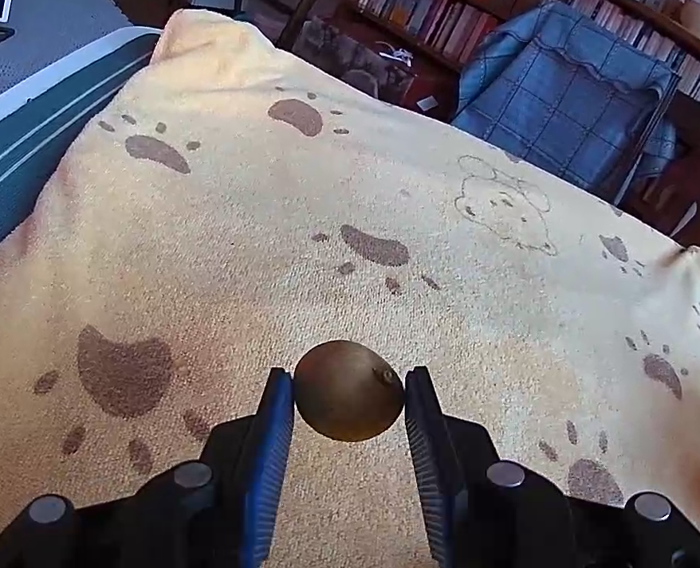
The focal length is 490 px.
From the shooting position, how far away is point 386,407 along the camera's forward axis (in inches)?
4.89

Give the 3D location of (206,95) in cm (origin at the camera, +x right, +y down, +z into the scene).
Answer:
(-10.7, -13.9, 33.5)

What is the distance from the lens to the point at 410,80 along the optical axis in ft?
4.58

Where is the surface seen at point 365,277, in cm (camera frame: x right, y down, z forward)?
(0.8, -0.3, 25.1)

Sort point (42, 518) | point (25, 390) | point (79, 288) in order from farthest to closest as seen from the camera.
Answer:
point (79, 288), point (25, 390), point (42, 518)

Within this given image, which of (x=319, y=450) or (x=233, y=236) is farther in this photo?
(x=233, y=236)

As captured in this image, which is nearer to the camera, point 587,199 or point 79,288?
point 79,288

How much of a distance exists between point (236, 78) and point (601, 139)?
1127mm

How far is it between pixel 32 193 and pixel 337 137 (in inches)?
8.56

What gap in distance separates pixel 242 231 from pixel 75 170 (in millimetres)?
93

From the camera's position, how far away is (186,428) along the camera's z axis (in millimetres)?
168

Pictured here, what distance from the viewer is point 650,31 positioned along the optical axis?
1132 mm

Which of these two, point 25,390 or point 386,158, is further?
point 386,158

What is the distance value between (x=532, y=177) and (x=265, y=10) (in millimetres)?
2627

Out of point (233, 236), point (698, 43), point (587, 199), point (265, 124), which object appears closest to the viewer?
point (233, 236)

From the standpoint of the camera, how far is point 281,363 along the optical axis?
7.98 inches

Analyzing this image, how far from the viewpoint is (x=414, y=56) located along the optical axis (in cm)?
161.1

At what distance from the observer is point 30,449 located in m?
0.13

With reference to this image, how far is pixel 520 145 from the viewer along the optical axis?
130.5 cm

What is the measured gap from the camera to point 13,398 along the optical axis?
14.1 centimetres

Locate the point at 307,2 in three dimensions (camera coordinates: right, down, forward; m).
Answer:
(-0.176, -1.155, 1.780)

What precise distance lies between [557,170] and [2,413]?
4.473ft

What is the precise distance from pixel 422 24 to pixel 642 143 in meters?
1.02
